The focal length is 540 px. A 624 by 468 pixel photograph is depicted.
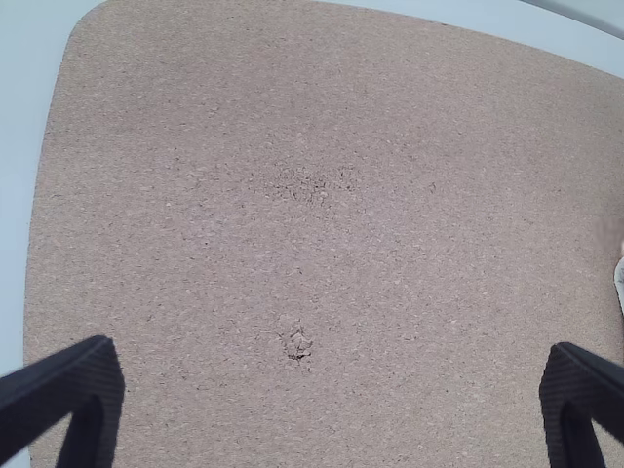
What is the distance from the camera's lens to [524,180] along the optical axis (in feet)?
0.931

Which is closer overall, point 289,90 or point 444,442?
point 444,442

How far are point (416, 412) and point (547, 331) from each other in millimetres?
87

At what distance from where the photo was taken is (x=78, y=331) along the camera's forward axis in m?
0.196

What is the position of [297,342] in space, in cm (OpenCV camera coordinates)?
(-1.6, 4.1, 22.2)

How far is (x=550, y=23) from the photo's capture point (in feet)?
1.135

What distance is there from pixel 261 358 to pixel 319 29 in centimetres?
17.6

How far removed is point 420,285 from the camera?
24.6 centimetres

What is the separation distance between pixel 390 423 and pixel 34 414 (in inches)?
7.13

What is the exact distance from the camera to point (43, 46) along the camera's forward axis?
0.739ft

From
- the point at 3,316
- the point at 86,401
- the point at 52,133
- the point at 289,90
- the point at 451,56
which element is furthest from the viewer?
the point at 451,56

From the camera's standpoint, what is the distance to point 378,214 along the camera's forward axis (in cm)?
25.0

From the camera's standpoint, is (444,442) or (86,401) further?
(444,442)

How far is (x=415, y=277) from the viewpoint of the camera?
24.7 centimetres

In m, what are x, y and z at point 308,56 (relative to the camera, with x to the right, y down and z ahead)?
(-0.014, -0.098, 0.267)

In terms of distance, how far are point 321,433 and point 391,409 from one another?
0.109 feet

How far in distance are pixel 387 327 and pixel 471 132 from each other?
12.0 cm

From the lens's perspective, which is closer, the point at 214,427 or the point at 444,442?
the point at 214,427

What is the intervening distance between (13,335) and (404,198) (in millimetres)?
194

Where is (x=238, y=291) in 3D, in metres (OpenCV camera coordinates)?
(-0.041, 0.020, 0.221)

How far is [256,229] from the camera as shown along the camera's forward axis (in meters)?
0.231

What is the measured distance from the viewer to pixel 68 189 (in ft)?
0.692

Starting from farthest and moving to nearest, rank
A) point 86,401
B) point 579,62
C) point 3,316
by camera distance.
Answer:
point 579,62
point 3,316
point 86,401
